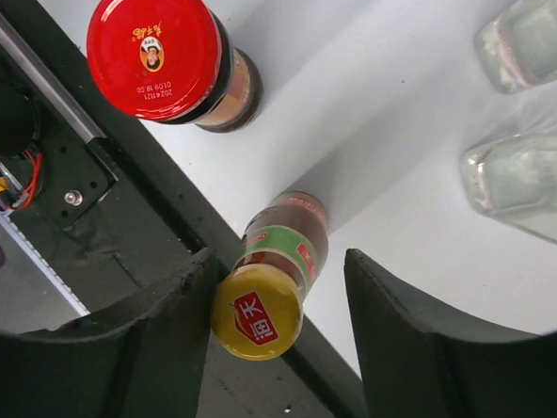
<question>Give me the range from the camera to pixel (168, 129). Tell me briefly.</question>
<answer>Measured from the camera, pixel (168, 129) is 12.4 inches away.</answer>
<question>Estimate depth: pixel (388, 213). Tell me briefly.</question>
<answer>The range from the camera to pixel (388, 213) is 11.8 inches.</answer>
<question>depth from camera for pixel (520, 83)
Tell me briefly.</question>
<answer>Relative to the camera, pixel (520, 83) sits at a depth of 10.7 inches.</answer>
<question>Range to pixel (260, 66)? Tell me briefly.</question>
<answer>The camera is separated from pixel (260, 66) by 11.7 inches.</answer>
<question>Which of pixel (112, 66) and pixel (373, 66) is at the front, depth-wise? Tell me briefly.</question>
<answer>From the camera's viewpoint, the closer of pixel (112, 66) and pixel (373, 66) is pixel (112, 66).</answer>
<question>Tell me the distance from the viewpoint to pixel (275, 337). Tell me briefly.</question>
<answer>In camera coordinates, pixel (275, 337) has a depth of 5.0 inches.</answer>
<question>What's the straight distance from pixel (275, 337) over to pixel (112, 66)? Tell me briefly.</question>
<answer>The distance from pixel (275, 337) to pixel (112, 66) is 5.6 inches.</answer>
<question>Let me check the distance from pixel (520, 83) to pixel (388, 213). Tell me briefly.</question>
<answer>The direct distance between pixel (520, 83) and pixel (388, 213) works out to 5.4 inches.</answer>
